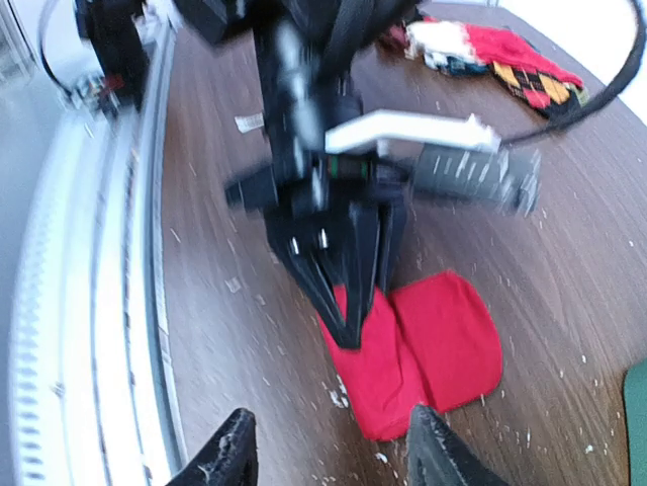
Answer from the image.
Query: How far to go forward till I'm level with the sock at 380,375 (centimeters)? No need to be exact.
Result: 6 centimeters
Query: I'm aiming for the sock at 380,375: left or right from here?
Result: right
